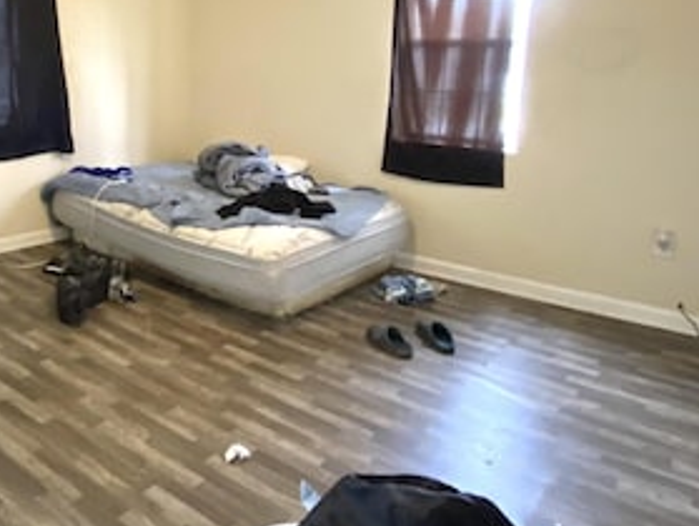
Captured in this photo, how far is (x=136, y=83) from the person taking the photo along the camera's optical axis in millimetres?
4787

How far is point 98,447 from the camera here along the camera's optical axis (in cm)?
232

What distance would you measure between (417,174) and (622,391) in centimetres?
171

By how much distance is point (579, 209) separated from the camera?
4.07 metres

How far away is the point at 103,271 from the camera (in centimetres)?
352

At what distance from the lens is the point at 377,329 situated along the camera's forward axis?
3.50 meters

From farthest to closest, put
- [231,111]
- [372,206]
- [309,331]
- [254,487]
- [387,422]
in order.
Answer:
1. [231,111]
2. [372,206]
3. [309,331]
4. [387,422]
5. [254,487]

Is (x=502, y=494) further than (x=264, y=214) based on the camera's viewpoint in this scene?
No

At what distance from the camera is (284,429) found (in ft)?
8.57

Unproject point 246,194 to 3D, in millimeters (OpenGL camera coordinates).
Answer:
(-635, 421, -4056)

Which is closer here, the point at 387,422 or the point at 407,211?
the point at 387,422

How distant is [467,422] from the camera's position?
2.88 metres

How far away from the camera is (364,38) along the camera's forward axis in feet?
14.5

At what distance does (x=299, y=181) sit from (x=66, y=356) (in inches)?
74.5

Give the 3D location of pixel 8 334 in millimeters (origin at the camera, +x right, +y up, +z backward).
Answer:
(-1605, -353, -2996)

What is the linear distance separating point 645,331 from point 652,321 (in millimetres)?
110

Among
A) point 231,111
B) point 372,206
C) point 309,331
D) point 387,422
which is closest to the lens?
point 387,422

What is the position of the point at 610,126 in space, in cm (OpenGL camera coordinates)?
(130, 75, -390)

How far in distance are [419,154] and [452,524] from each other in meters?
3.31

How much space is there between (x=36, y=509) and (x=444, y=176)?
308cm

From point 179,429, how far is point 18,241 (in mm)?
2377

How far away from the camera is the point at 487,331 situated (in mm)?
3756

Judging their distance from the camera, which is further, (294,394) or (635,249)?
(635,249)
